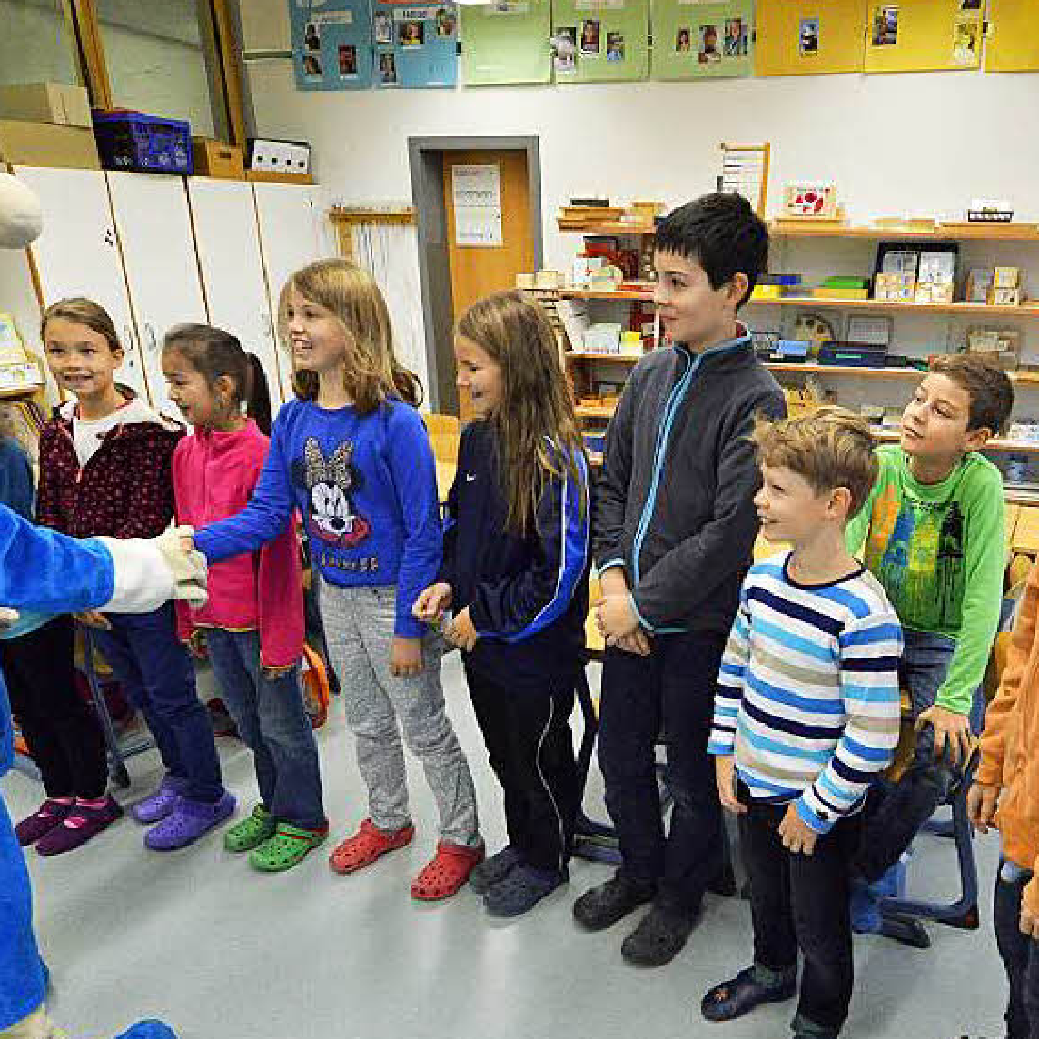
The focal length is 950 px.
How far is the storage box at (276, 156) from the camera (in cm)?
532.4
